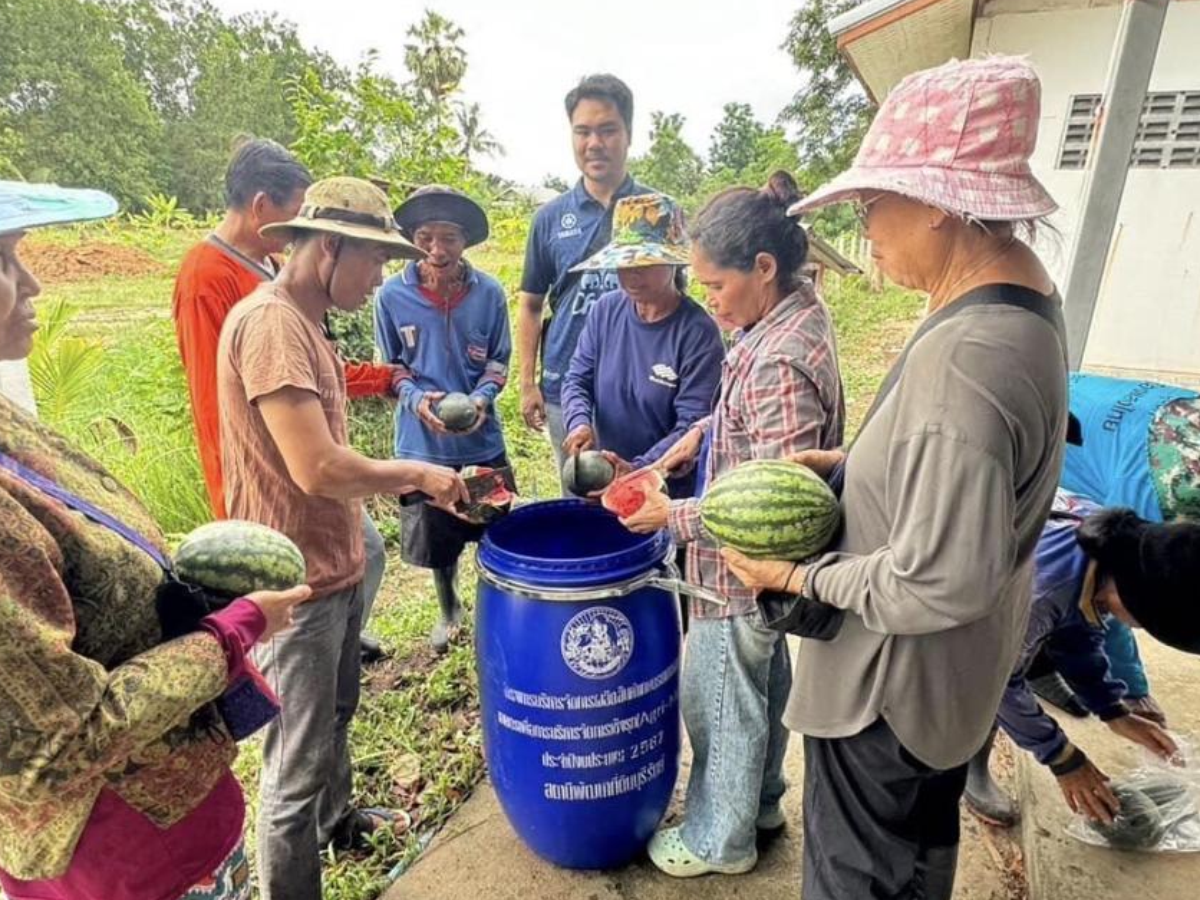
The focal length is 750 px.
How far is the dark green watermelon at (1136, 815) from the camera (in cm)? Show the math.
Edge pixels: (1093, 827), (1185, 789)
Actual size ≈ 32.3 cm
Apparent size = sqrt((1185 - 1093)^2 + (827 - 789)^2) = 100 px
Distance from the camera = focal length * actual size / apparent size = 750 * 32.3 / 100 = 242.2 cm
